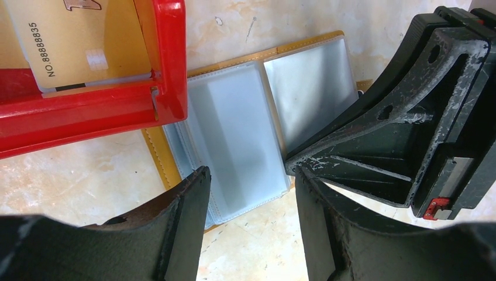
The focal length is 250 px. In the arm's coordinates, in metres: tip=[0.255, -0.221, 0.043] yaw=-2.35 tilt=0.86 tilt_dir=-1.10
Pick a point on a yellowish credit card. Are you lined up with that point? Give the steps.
Yellowish credit card: at (79, 35)
Where the gripper would land if lowered vertically: (241, 167)
Error right in the image ≈ -0.089 m
Error up in the image ≈ 0.074 m
Image right, in the arm's axes = (cos(yaw), sin(yaw)) = (cos(-2.35), sin(-2.35)) = (-0.703, -0.711)
Image up, in the arm's axes = (-sin(yaw), cos(yaw)) = (0.711, -0.703)
Move = error right × image right + error up × image up = -0.089 × (-0.703, -0.711) + 0.074 × (0.711, -0.703) = (0.115, 0.011) m
Goal = tip + move = (0.255, -0.221) + (0.115, 0.011) = (0.370, -0.210) m
Distance to move = √(0.115² + 0.011²) = 0.116 m
Lined up (within 0.02 m)? 0.116 ≥ 0.02, so no
